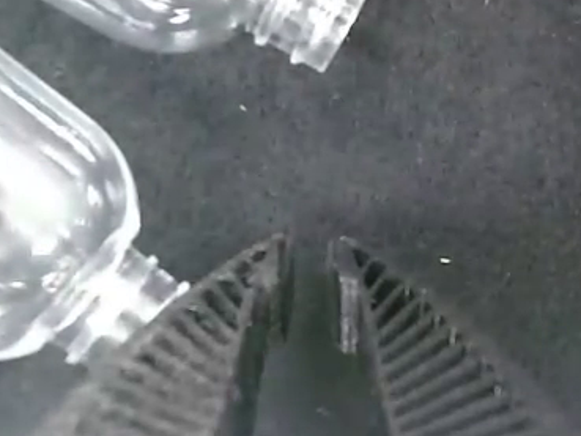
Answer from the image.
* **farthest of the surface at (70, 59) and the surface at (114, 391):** the surface at (70, 59)
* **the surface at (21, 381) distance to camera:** 13.4 cm
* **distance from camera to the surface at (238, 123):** 13.1 cm
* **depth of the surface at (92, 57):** 13.0 cm
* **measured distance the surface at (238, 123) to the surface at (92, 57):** 2.8 cm
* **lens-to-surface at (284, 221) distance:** 13.2 cm
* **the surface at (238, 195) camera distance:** 13.2 cm
